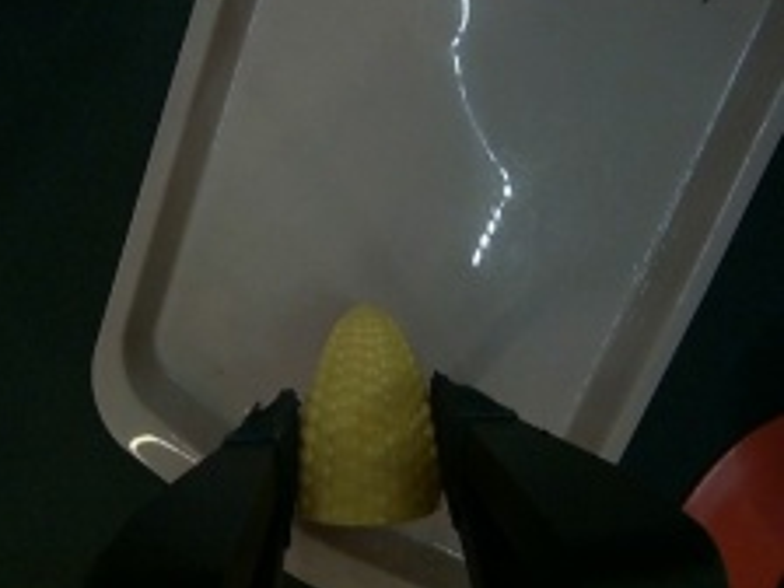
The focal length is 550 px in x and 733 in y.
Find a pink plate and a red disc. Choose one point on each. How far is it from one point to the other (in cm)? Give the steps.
Pink plate: pixel (449, 110), depth ≈ 16.1 cm
Red disc: pixel (747, 530), depth ≈ 18.1 cm
Offset across the image ≈ 14.2 cm
Depth offset = 18.1 - 16.1 = 2.0 cm
Distance = √(offset across the image² + depth offset²) = √(14.2² + 2.0²) = 14.3 cm
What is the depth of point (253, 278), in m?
0.17
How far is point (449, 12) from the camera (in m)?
0.16
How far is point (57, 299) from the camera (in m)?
0.18
